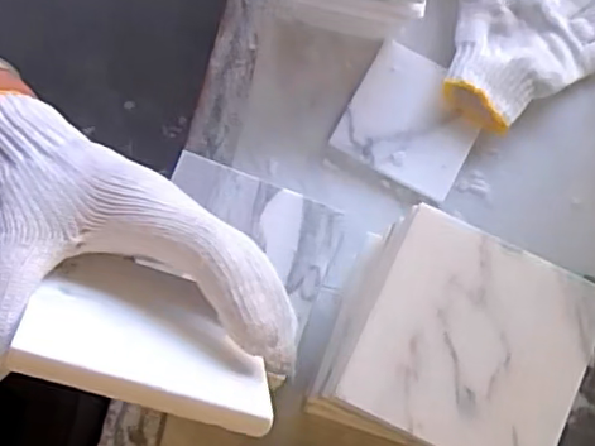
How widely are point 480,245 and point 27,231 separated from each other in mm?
202

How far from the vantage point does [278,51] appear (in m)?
0.623

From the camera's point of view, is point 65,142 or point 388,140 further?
point 388,140

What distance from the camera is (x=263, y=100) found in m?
0.612

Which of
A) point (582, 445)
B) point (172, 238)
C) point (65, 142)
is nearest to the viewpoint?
point (172, 238)

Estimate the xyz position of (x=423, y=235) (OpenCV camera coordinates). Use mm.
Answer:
(60, 6, 358)

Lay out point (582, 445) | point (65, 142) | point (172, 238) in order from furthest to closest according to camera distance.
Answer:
point (582, 445)
point (65, 142)
point (172, 238)

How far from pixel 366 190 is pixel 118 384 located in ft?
1.152

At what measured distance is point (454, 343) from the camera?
35.0cm

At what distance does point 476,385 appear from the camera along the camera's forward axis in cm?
34.8

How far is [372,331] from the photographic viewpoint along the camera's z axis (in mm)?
352

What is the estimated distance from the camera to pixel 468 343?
35.1 centimetres

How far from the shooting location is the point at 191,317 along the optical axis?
0.337m

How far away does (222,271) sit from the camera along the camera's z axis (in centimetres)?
30.6

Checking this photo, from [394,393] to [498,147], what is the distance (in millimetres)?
327

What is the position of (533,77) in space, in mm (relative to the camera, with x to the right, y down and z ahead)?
(184, -113, 592)

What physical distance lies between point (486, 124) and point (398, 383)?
1.042 ft

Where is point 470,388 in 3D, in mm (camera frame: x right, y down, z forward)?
(79, 76, 347)

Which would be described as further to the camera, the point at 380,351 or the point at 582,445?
the point at 582,445

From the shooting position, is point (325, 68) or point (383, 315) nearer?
point (383, 315)

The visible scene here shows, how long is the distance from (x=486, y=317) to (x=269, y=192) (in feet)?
0.476

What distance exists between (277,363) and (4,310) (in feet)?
0.379

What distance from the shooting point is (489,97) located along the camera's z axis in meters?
0.588
